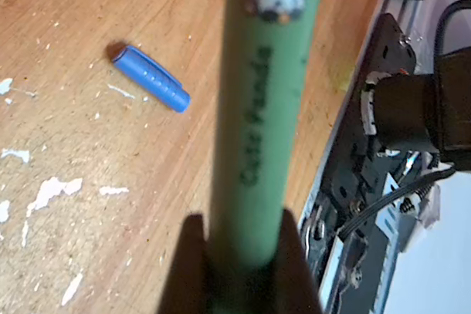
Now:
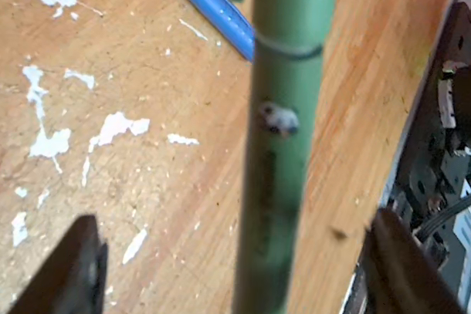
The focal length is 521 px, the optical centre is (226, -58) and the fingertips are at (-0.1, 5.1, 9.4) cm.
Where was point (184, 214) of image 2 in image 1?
[116, 254]
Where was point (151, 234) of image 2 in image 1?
[87, 276]
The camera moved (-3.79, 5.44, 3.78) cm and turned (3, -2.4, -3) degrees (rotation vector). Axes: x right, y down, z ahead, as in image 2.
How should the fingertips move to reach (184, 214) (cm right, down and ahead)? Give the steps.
Same point in image 1: (116, 254)
Lens distortion: small, but non-square pixels can throw off triangulation
Estimated depth ≈ 24.5 cm
Right of the camera ≈ -2.0 cm
Down from the camera ≈ 12.0 cm
From the fingertips = (right, down, depth) − fingertips = (-2.0, 12.0, 24.5) − (-0.1, 5.1, 9.4) = (-1.9, 6.9, 15.1) cm
Between the fingers? no
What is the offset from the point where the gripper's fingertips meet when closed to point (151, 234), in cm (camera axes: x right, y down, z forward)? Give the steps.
Same point in image 1: (87, 276)
Lens distortion: small, but non-square pixels can throw off triangulation
Estimated depth ≈ 23.2 cm
Right of the camera ≈ -3.4 cm
Down from the camera ≈ 12.2 cm
From the fingertips = (right, down, depth) − fingertips = (-3.4, 12.2, 23.2) − (-0.1, 5.1, 9.4) = (-3.3, 7.1, 13.8) cm
Between the fingers? no
